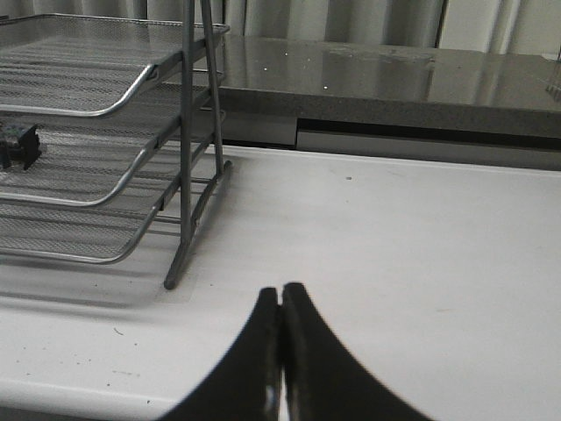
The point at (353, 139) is 1 in above the table.
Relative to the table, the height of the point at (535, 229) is 0 in.
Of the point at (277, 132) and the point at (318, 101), the point at (318, 101) is higher.
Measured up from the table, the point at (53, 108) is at 6 in.
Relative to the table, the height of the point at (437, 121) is 3 in.
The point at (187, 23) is 8 in above the table.
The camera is 10 in above the table.
